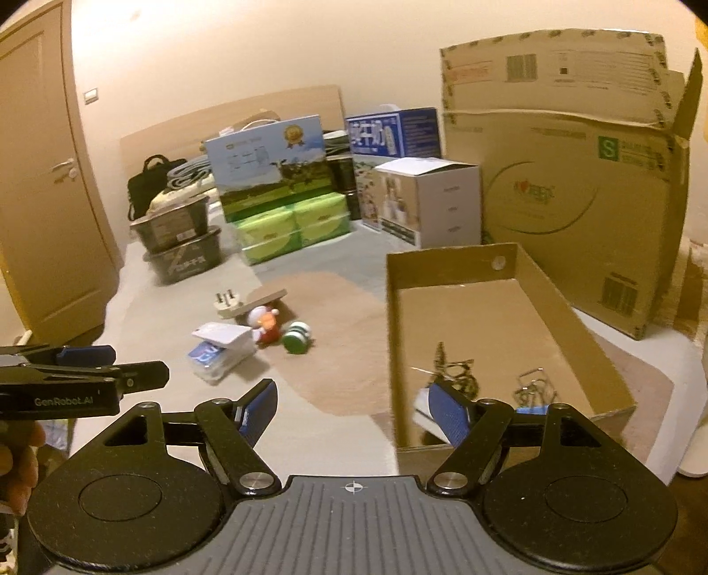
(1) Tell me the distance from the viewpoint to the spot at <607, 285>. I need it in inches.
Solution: 13
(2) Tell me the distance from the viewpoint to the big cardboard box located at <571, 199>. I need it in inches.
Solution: 14
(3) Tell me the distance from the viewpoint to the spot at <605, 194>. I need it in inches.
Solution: 12
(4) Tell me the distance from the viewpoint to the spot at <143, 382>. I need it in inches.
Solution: 7
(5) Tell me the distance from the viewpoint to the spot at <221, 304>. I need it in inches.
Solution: 21
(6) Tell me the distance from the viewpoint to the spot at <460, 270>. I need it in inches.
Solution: 19
